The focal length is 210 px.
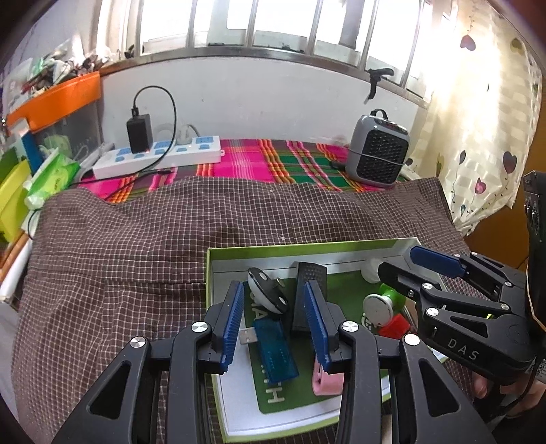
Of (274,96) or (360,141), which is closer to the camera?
(360,141)

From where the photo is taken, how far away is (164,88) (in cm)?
36.3

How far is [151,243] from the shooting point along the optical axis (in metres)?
0.19

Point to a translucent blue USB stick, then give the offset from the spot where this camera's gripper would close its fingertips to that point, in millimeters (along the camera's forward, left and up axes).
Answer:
(271, 351), offset (2, 1, -51)

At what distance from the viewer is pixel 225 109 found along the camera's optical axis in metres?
0.43

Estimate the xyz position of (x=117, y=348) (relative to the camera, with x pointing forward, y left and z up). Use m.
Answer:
(0.117, 0.126, -0.095)

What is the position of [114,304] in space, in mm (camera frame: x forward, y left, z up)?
(145, 145, -66)

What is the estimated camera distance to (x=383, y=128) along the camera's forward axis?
0.29 m

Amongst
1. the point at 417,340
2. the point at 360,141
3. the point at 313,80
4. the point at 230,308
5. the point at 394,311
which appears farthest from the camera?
the point at 313,80

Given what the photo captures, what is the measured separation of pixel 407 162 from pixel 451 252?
0.36 m

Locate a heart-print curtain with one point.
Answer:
[484,136]

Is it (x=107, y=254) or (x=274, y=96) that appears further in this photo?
(x=274, y=96)

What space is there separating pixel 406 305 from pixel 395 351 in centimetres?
13.8

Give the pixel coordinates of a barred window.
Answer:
(273,20)

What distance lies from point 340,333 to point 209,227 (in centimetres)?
18.3

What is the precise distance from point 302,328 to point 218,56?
1.701ft

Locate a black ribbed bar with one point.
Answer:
(302, 312)

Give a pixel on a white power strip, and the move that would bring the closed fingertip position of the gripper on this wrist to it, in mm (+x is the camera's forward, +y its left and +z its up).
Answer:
(190, 156), offset (196, 141, 165)

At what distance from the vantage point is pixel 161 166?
1.048 ft

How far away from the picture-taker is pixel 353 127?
478mm

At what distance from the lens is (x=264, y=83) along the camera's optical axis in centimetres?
39.4

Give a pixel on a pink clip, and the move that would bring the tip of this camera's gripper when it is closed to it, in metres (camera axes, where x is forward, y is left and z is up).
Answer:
[327,380], offset (-0.014, -0.039, -0.069)

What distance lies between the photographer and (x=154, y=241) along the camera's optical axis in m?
0.20
